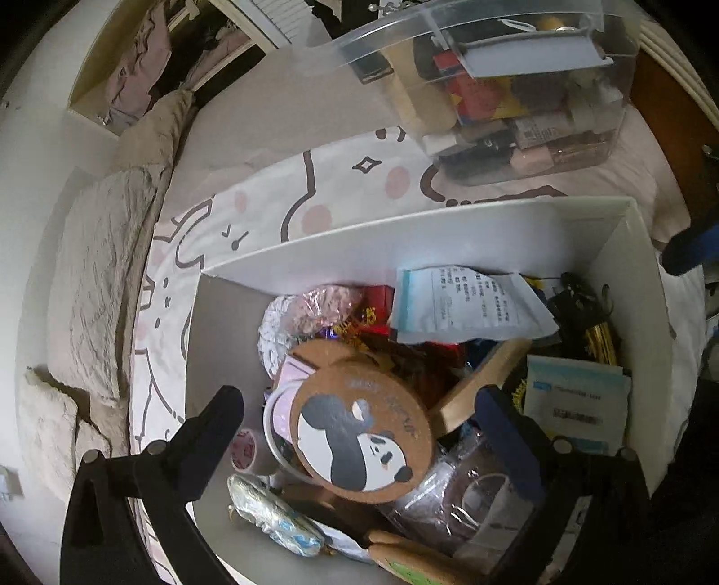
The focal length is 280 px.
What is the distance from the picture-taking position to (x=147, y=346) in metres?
0.46

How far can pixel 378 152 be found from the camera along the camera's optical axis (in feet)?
0.96

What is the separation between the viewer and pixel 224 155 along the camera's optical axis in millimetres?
468

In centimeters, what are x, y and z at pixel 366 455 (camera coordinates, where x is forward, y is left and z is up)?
(14.9, -0.6, -8.7)

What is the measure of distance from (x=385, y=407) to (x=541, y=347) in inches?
3.78

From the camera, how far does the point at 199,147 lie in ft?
1.83

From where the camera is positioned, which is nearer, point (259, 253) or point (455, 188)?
point (259, 253)

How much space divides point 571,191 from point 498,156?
77 mm

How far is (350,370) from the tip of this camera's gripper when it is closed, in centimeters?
2.7

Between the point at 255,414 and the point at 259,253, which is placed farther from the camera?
the point at 255,414

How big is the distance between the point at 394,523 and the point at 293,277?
19.6cm

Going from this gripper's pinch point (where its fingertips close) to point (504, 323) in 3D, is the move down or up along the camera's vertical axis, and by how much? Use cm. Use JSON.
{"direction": "up", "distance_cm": 2.7}

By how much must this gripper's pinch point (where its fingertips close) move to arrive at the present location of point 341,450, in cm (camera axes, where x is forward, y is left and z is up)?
(2.5, 0.9, -5.2)

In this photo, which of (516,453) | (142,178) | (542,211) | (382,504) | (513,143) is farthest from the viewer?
(142,178)

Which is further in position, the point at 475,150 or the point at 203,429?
the point at 475,150

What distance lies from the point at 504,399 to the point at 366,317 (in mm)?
141

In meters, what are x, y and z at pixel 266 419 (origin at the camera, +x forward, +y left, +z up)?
(0.192, 0.069, -0.084)

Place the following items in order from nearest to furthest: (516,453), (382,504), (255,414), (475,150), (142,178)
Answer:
(516,453) → (382,504) → (475,150) → (255,414) → (142,178)

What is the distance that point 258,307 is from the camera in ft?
0.86

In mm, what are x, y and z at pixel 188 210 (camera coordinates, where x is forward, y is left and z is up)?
(462, 343, 201)

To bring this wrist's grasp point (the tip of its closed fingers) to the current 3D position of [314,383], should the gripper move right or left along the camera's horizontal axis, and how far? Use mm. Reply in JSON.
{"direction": "left", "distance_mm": 26}

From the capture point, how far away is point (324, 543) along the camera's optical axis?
0.472ft

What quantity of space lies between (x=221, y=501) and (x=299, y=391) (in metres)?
0.16

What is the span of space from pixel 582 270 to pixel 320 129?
37.3cm

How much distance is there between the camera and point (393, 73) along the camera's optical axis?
142 mm

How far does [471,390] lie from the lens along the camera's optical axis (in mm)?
139

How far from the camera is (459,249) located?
6.07 inches
